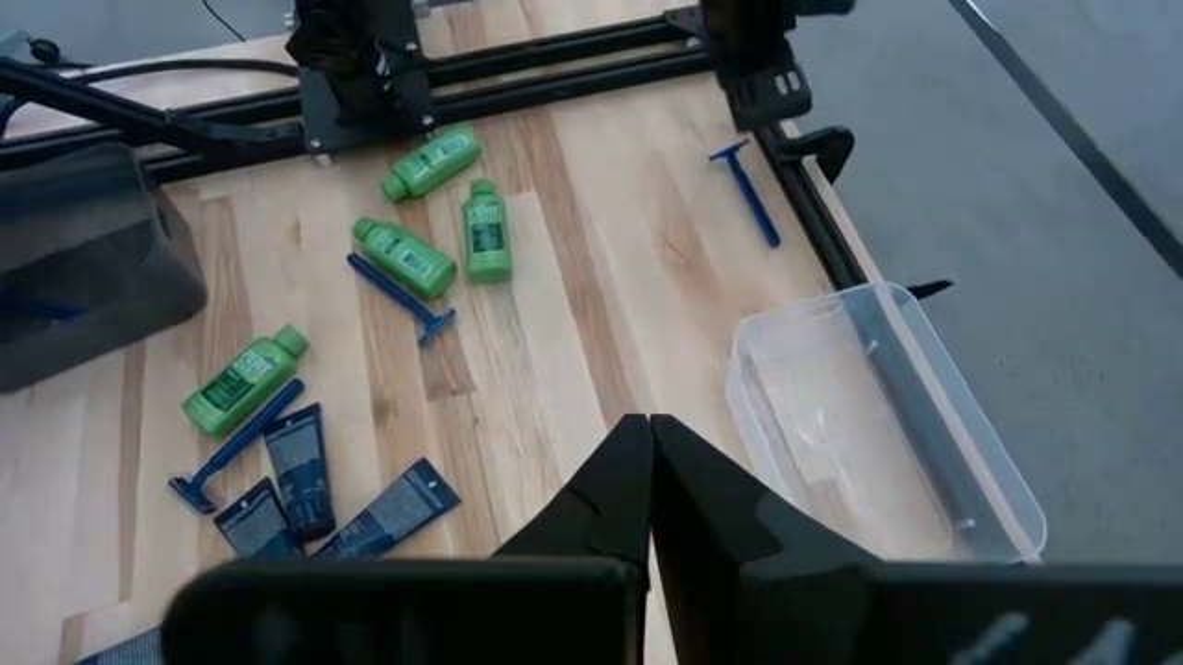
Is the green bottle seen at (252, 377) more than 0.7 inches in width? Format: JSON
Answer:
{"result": true}
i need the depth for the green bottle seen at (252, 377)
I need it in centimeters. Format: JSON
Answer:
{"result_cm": 46.2}
